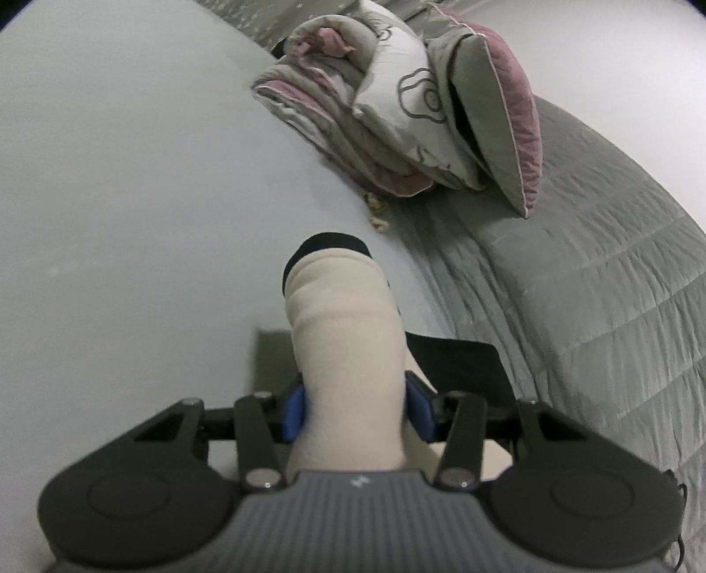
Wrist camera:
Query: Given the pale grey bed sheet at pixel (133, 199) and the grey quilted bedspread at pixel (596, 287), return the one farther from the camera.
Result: the grey quilted bedspread
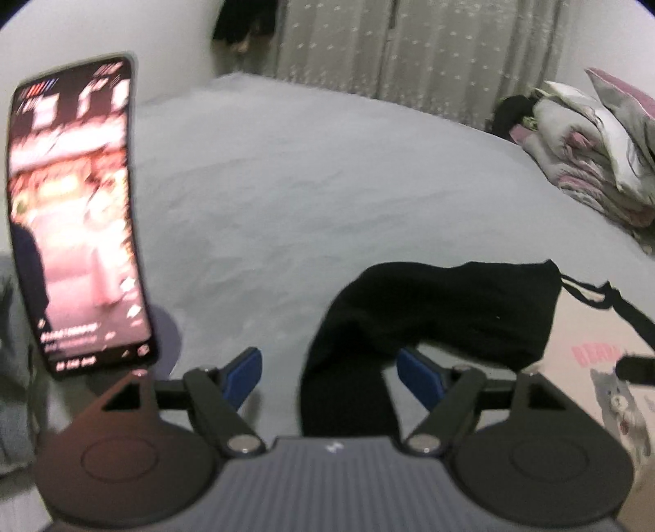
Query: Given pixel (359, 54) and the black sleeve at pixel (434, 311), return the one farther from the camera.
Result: pixel (359, 54)
